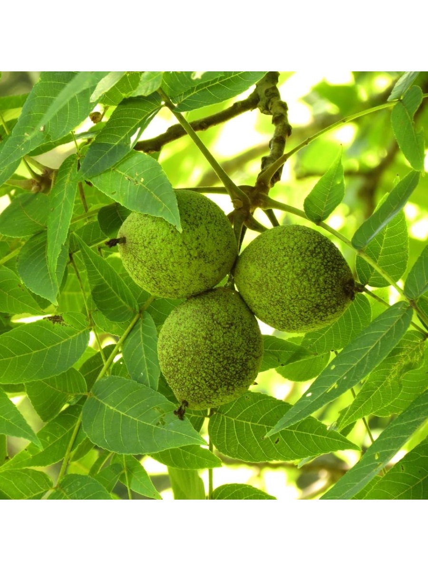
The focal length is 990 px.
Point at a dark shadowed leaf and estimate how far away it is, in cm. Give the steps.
Position in the image: (352, 363)
Endpoints: (270, 435), (410, 308)
Size in the image = sqrt((410 - 270)**2 + (435 - 308)**2) = 189 px
Physical size ~ 7.5 cm
Depth = focal length * physical size / size in the image = 990 * 7.5 / 189 = 39.3 cm
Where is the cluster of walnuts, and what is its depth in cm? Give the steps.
Position in the image: (225, 313)
Endpoints: (133, 279), (352, 294)
Size in the image = sqrt((352 - 133)**2 + (294 - 279)**2) = 220 px
Physical size ~ 9.8 cm
Depth = focal length * physical size / size in the image = 990 * 9.8 / 220 = 44.1 cm
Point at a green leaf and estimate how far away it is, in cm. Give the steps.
Position in the image: (258, 419)
Endpoints: (209, 422), (357, 447)
Size in the image = sqrt((357 - 209)**2 + (447 - 422)**2) = 150 px
Physical size ~ 6.9 cm
Depth = focal length * physical size / size in the image = 990 * 6.9 / 150 = 45.5 cm
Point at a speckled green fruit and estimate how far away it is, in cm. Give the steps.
Position in the image: (210, 348)
Endpoints: (196, 408), (226, 288)
Size in the image = sqrt((226 - 196)**2 + (408 - 288)**2) = 124 px
Physical size ~ 5.5 cm
Depth = focal length * physical size / size in the image = 990 * 5.5 / 124 = 43.9 cm
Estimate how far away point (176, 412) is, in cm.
42.3
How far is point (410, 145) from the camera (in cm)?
43.4
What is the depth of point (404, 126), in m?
0.442
